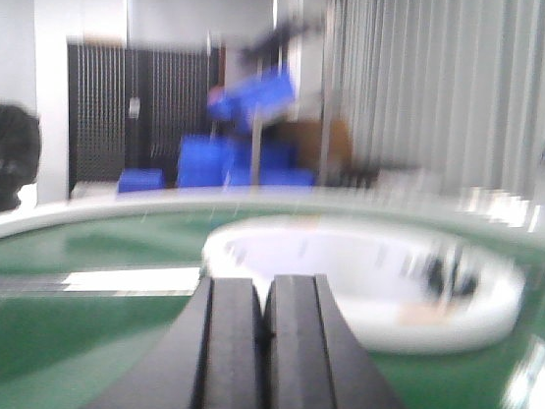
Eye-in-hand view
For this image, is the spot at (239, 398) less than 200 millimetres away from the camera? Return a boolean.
true
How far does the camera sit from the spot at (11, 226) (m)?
1.146 metres
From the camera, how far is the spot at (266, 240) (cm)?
119.7 centimetres
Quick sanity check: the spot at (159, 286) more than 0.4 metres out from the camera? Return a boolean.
true
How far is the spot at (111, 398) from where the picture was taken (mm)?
82 millimetres
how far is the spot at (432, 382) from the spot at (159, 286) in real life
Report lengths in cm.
47.2 centimetres
